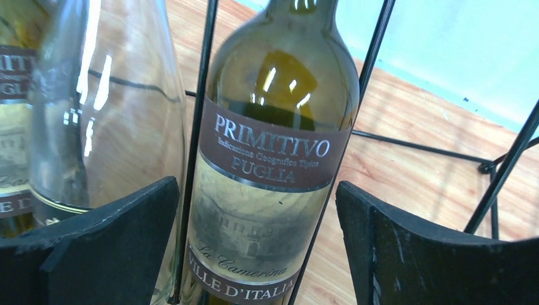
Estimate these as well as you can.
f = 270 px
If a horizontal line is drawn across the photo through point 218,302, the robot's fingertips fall above it.
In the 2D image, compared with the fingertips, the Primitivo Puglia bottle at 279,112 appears higher.
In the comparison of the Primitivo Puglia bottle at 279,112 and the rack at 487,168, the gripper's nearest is the Primitivo Puglia bottle.
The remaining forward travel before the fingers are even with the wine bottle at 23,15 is 6.4 centimeters.
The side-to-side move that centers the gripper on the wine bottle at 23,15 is 12.3 centimeters left.
